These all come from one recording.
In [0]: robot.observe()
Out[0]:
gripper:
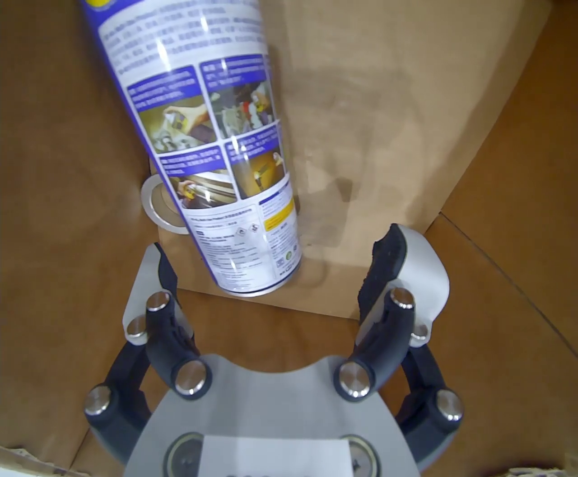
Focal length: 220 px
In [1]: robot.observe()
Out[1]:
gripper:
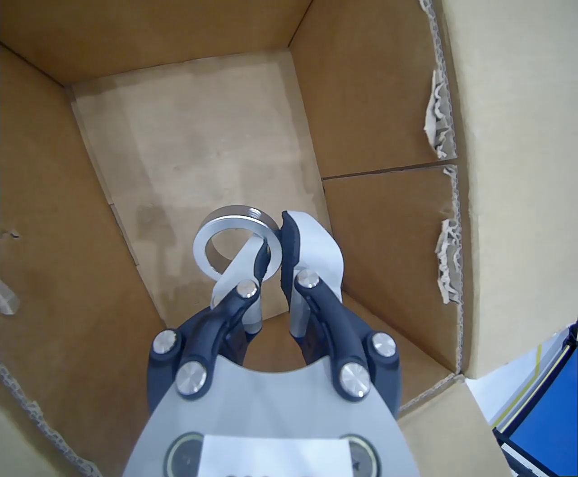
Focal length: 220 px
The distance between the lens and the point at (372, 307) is 9 inches.
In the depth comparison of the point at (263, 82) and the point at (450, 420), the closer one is the point at (450, 420).
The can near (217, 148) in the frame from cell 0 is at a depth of 3 inches.
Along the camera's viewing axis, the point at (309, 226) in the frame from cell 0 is 7 inches out.
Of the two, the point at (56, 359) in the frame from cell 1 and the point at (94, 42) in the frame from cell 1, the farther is the point at (94, 42) in the frame from cell 1.
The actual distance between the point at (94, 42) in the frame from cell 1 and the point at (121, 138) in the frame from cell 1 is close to 3 inches.
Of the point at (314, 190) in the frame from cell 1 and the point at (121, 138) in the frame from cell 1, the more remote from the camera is the point at (314, 190) in the frame from cell 1.
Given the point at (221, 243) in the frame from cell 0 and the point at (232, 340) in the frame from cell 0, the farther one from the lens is the point at (232, 340) in the frame from cell 0.
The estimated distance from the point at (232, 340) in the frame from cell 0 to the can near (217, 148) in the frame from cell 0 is 7 inches.
